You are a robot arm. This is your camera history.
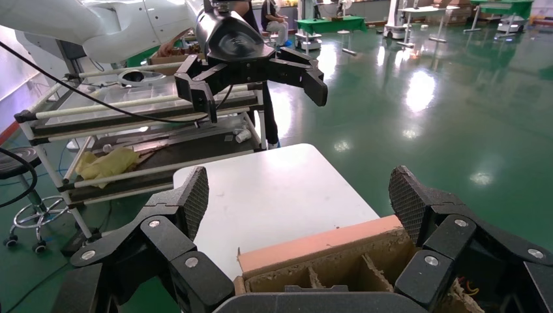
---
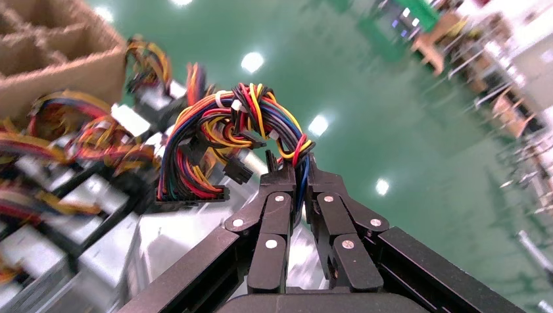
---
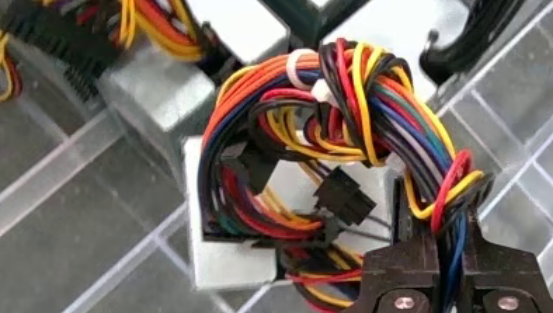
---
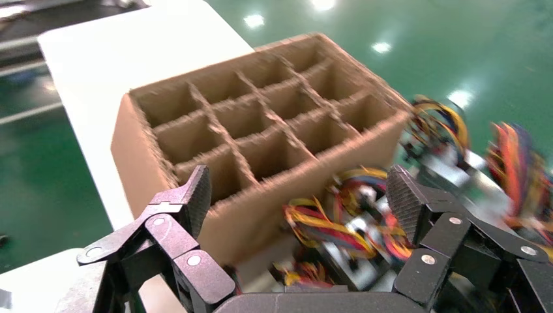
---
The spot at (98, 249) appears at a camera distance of 9.0cm.
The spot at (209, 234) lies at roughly 28.5cm from the camera.
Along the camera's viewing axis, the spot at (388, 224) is 32.1cm out.
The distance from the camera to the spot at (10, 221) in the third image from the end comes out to 35.1cm.
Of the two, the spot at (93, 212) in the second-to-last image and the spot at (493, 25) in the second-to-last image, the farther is the spot at (93, 212) in the second-to-last image.
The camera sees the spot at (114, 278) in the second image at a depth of 38.1cm.
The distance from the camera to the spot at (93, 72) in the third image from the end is 47.6cm.
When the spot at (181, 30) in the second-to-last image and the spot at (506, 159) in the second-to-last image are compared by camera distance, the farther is the spot at (506, 159) in the second-to-last image.
